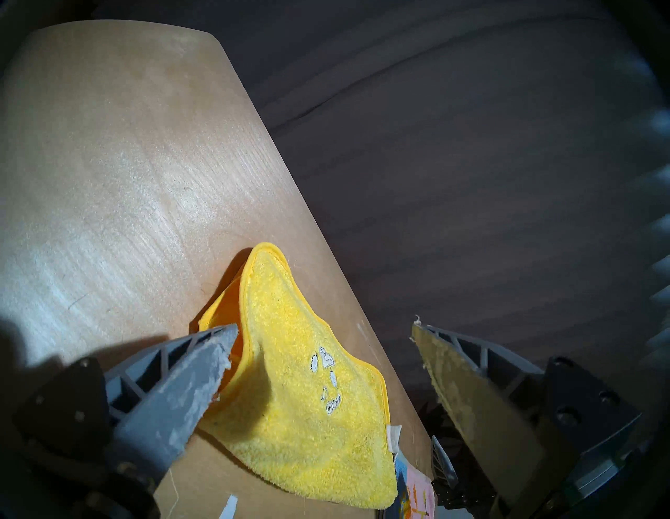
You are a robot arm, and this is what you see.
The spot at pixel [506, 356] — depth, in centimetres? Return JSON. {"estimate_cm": 6.9}
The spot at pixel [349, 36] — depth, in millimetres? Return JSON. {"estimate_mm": 665}
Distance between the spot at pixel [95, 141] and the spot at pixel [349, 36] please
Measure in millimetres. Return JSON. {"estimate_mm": 812}
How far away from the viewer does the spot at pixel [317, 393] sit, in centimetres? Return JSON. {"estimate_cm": 24.4}
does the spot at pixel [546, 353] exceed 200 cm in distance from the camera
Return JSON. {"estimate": false}
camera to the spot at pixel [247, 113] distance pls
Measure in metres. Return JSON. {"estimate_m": 0.311}
